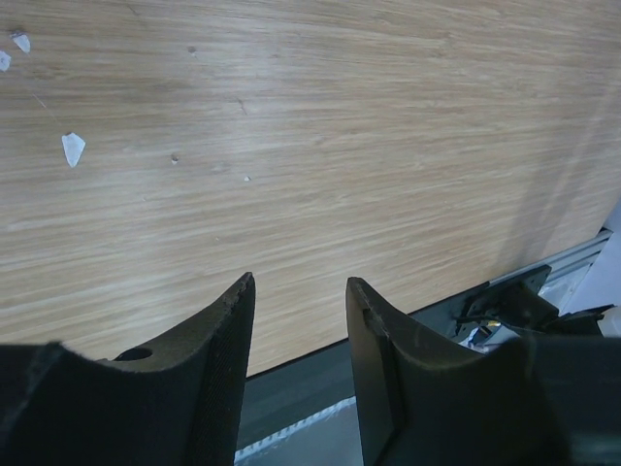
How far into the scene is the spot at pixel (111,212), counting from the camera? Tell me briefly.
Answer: About 7.9 in from the camera.
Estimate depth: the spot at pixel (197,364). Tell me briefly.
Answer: About 2.6 in.
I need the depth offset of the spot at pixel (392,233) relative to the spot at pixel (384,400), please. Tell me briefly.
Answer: Around 10.4 in deeper.
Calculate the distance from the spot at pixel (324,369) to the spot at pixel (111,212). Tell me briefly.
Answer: Somewhere around 11.0 in.
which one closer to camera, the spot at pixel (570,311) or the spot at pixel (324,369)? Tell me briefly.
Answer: The spot at pixel (324,369), by the look of it.
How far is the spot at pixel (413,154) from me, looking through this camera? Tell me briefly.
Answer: Roughly 11.8 in.
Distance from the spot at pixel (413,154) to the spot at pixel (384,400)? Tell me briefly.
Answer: Roughly 10.0 in in a straight line.
